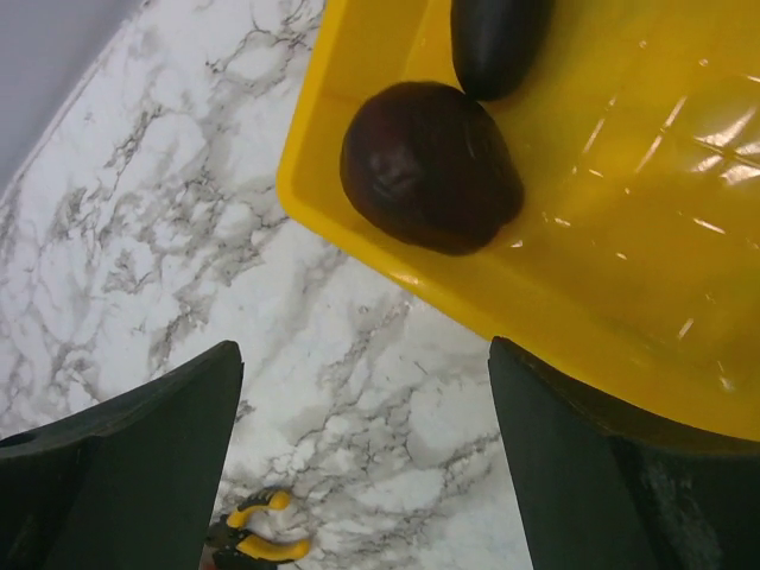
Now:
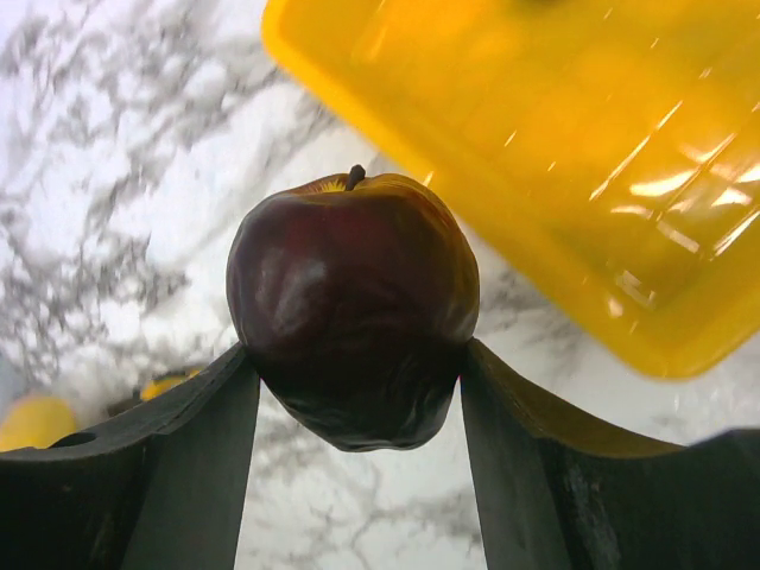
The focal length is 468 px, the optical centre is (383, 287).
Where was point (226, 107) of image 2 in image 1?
[255, 242]
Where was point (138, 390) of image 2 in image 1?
[224, 515]
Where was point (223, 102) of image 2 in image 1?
[252, 238]
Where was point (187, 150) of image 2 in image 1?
[227, 286]
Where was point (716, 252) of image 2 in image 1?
out of view
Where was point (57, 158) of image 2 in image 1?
[113, 307]
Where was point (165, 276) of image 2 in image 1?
hidden
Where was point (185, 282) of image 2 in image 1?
[249, 409]
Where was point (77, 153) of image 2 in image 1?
[130, 301]
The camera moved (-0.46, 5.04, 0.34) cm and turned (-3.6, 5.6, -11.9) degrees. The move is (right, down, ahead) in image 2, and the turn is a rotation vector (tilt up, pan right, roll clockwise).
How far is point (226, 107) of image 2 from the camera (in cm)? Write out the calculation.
In image 1: (255, 242)
Lens distortion: small
Corrected for the turn = (255, 242) rotated by (3.6, -5.6, 11.9) degrees = (219, 179)
Parallax in y = 179 − 107 = 72 px
Pixels from centre = 179 − 287 = -108 px
Depth = (focal length × move down − pixels from centre × move ahead) ÷ parallax = (468 × 5.04 − (-108) × 0.34) ÷ 72 = (2358.72 − (-36.72)) ÷ 72 = 2395.44 ÷ 72 = 33.3 cm
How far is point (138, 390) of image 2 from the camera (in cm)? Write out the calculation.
In image 1: (224, 515)
Lens distortion: small
Corrected for the turn = (224, 515) rotated by (3.6, -5.6, 11.9) degrees = (134, 446)
Parallax in y = 446 − 390 = 56 px
Pixels from centre = 446 − 287 = 159 px
Depth = (focal length × move down − pixels from centre × move ahead) ÷ parallax = (468 × 5.04 − 159 × 0.34) ÷ 56 = (2358.72 − 54.06) ÷ 56 = 2304.66 ÷ 56 = 41.2 cm
